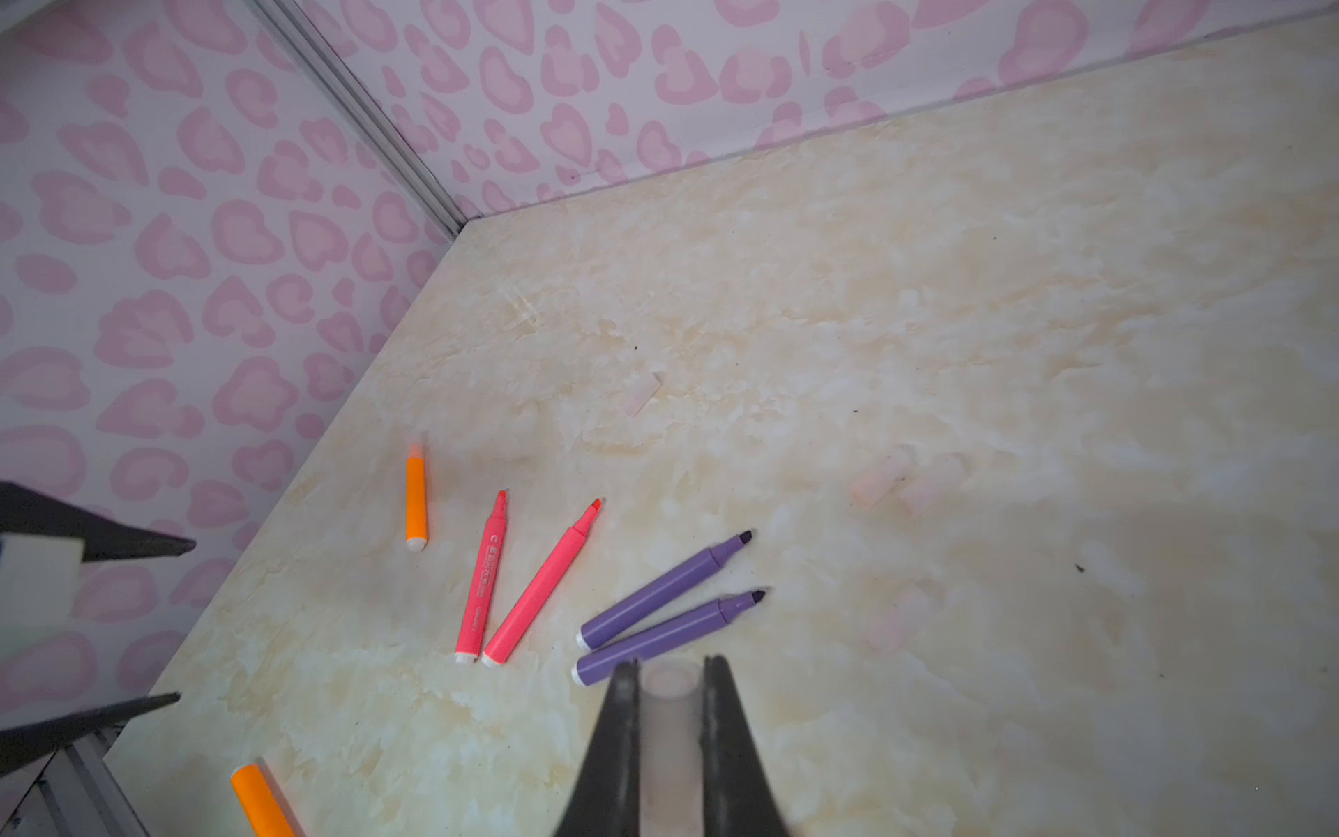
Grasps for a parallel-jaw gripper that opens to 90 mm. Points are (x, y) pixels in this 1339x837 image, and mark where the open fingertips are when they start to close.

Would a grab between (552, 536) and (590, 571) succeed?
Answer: Yes

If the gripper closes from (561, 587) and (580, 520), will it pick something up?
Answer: No

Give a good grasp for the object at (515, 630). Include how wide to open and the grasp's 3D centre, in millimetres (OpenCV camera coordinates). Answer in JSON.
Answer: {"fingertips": [[527, 568], [574, 602]], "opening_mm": 52, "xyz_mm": [-82, 108, 329]}

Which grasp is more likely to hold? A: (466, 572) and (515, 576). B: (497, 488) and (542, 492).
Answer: A

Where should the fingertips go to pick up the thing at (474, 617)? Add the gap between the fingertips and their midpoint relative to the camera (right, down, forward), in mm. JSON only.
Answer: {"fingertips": [[461, 584], [519, 571]], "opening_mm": 55, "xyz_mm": [-133, 112, 354]}

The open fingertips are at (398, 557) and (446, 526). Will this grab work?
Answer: No

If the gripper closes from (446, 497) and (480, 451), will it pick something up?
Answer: No

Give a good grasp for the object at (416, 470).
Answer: [[399, 502], [445, 487]]

